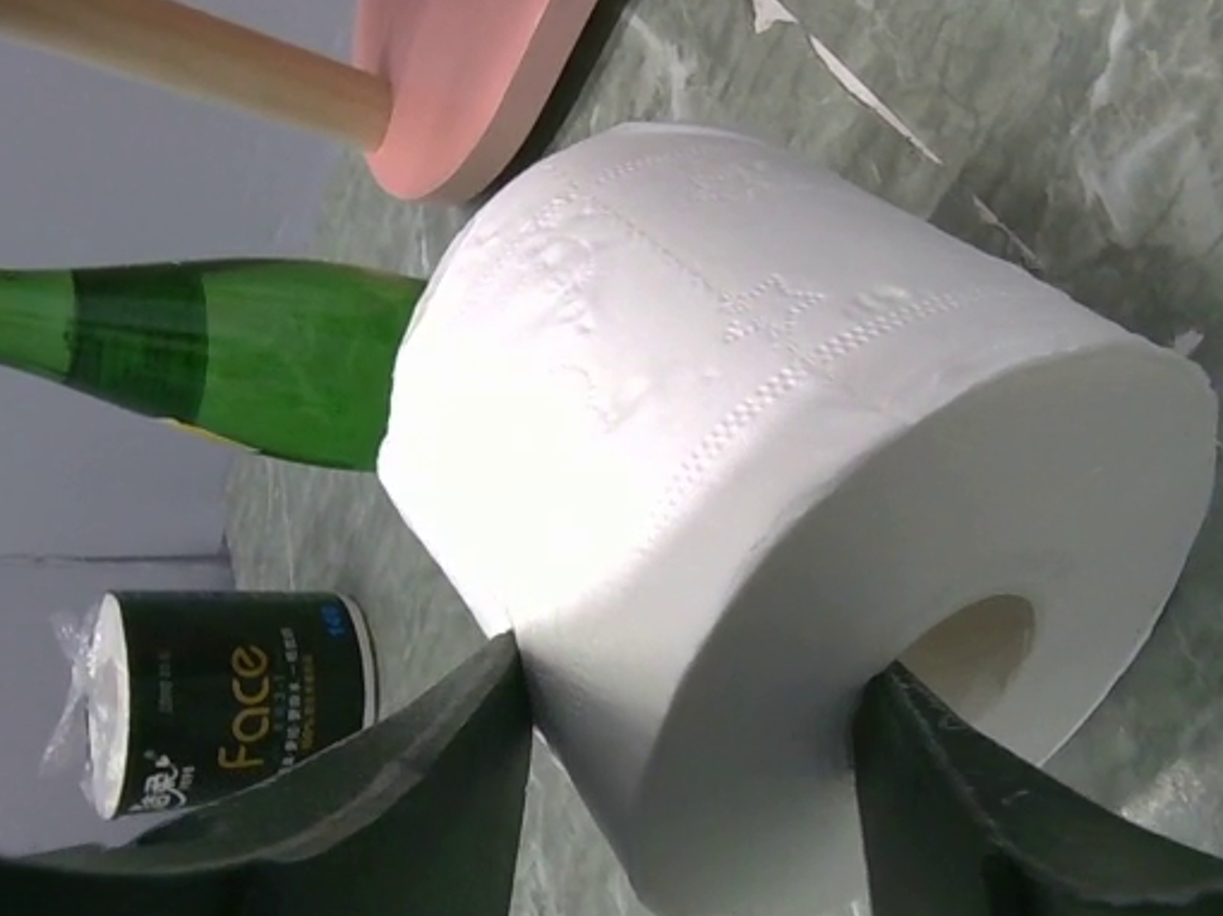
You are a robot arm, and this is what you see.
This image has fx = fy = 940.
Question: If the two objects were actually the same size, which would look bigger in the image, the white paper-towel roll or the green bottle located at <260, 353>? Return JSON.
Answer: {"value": "the white paper-towel roll"}

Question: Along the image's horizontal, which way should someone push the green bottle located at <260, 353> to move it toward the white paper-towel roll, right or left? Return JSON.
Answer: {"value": "right"}

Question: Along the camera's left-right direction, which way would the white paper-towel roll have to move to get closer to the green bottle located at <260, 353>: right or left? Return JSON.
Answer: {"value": "left"}

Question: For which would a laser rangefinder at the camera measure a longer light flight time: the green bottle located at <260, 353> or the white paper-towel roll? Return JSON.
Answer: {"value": "the green bottle"}

